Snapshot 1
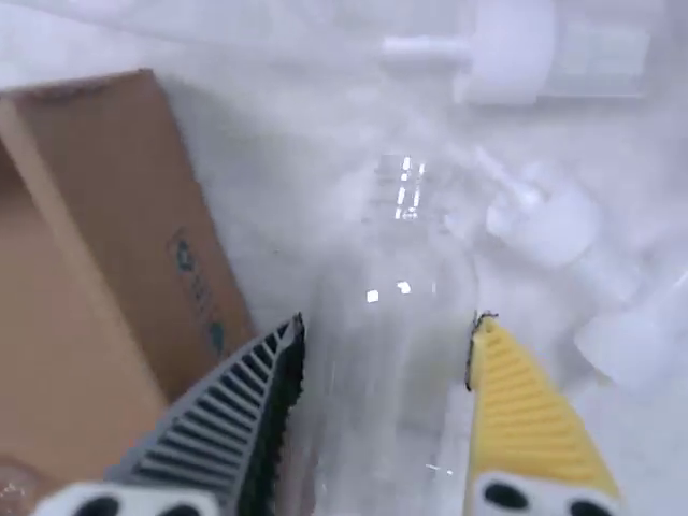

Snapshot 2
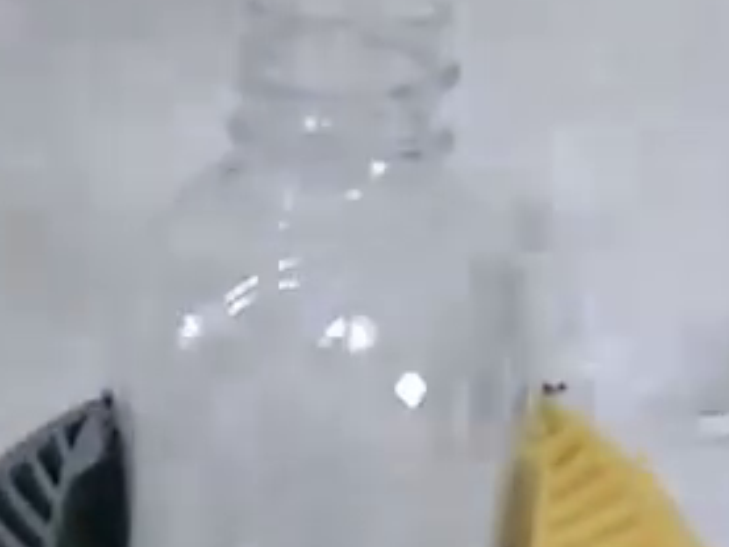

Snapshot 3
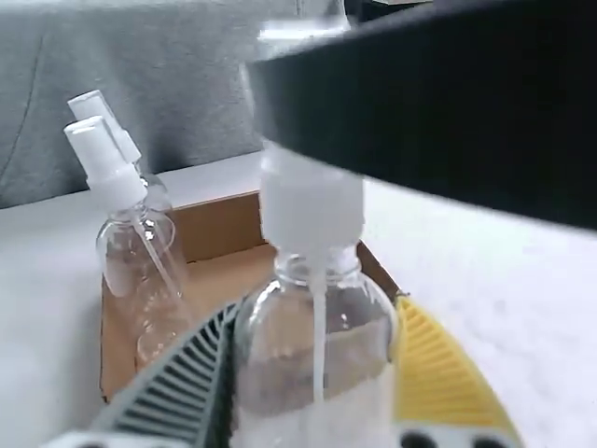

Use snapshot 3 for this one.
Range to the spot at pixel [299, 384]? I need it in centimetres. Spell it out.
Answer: ten centimetres
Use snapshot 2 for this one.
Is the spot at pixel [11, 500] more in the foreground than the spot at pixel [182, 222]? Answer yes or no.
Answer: yes
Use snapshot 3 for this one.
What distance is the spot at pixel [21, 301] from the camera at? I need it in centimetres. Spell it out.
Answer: thirty-one centimetres
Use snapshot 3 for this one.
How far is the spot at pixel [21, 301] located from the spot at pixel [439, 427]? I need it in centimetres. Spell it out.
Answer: thirty-three centimetres
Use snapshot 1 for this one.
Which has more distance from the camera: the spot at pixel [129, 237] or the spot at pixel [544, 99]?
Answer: the spot at pixel [544, 99]
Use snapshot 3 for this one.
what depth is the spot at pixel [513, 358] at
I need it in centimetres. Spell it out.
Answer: twenty-five centimetres
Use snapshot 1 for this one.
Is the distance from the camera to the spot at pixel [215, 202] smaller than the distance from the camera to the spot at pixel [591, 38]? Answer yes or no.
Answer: no
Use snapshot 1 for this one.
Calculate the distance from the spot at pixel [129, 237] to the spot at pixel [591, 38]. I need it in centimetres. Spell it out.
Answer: ten centimetres
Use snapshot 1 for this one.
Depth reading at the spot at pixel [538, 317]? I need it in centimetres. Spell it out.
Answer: fifteen centimetres
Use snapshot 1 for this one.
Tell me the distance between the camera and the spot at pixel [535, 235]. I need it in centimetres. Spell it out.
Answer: twelve centimetres
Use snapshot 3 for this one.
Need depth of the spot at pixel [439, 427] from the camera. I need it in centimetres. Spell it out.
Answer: eight centimetres
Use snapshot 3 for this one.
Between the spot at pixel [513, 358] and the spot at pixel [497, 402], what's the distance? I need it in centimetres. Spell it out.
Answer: twenty centimetres
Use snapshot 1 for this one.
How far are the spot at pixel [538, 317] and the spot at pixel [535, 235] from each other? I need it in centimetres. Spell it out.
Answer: four centimetres
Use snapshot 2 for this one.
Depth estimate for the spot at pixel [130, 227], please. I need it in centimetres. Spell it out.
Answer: twenty centimetres
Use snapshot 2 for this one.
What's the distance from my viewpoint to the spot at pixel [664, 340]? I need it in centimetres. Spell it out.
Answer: twenty-one centimetres
